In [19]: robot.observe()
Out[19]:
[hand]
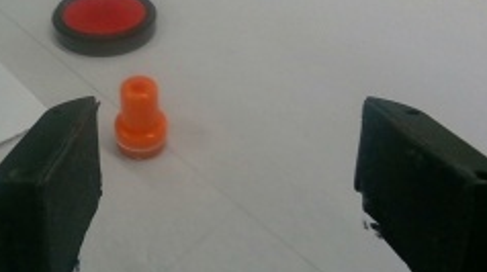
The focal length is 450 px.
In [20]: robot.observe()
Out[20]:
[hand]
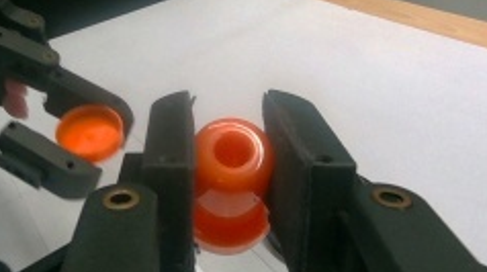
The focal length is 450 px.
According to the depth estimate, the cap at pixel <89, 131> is 0.18 meters from the camera.
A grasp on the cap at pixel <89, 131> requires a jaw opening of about 0.03 meters.
